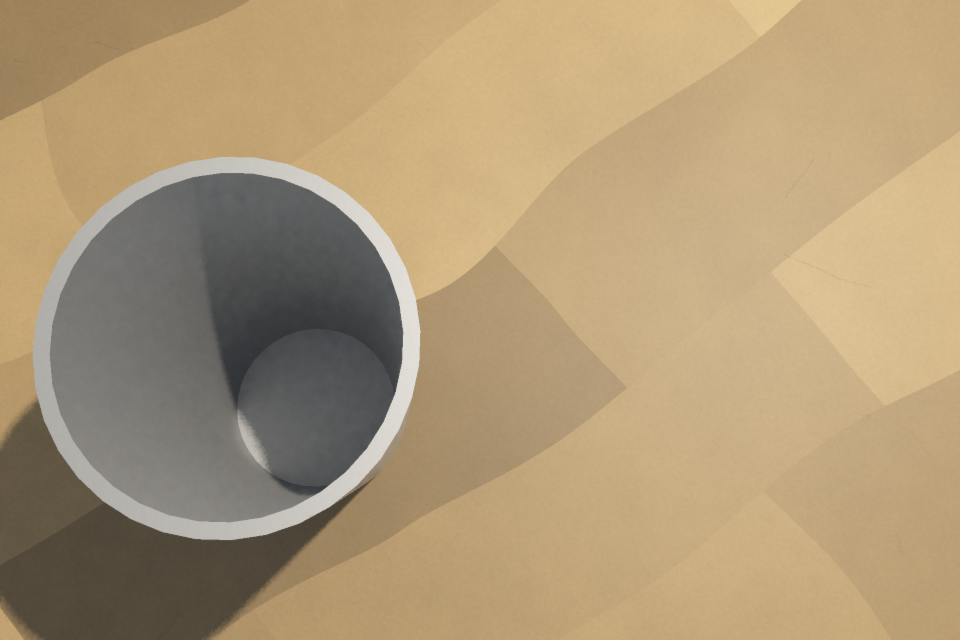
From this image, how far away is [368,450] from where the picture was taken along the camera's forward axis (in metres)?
0.205

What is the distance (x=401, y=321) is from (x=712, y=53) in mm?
166

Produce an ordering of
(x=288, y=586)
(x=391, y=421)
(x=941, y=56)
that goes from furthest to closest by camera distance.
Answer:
(x=941, y=56) > (x=288, y=586) > (x=391, y=421)

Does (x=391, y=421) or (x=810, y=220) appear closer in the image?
(x=391, y=421)

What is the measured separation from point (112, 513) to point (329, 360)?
70 millimetres

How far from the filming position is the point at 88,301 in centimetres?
22.1

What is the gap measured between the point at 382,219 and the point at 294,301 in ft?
0.150

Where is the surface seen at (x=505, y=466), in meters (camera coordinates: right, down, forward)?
(0.007, 0.039, 0.315)

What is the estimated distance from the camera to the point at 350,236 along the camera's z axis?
0.736ft

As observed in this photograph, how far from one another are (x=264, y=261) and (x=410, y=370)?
6.9 centimetres

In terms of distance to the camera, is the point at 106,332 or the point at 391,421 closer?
the point at 391,421

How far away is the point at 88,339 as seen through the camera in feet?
0.736

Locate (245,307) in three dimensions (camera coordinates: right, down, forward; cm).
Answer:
(-5.7, -0.3, 28.6)

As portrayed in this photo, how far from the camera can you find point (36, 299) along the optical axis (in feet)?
1.065

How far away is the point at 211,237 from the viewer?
24.2cm

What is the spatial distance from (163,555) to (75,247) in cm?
12.5

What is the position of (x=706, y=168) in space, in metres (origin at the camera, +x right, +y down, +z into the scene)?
(0.063, -0.042, 0.329)

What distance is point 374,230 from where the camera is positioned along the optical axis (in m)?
0.212

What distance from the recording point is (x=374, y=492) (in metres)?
0.314

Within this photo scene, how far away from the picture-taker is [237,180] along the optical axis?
218mm

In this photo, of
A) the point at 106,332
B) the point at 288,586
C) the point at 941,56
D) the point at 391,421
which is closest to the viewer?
the point at 391,421

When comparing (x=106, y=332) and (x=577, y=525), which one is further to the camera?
(x=577, y=525)
